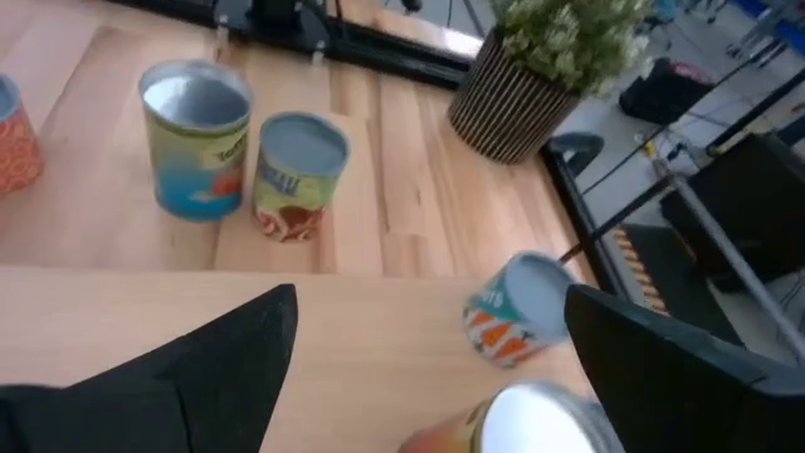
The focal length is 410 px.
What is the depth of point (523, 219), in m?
0.462
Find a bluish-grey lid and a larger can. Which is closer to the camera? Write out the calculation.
Bluish-grey lid: pixel (303, 144), depth ~ 29.3 cm
Larger can: pixel (194, 92), depth ~ 26.2 cm
Compare the depths: 26.2 < 29.3
Answer: larger can
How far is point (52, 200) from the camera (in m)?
0.285
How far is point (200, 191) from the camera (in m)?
0.291
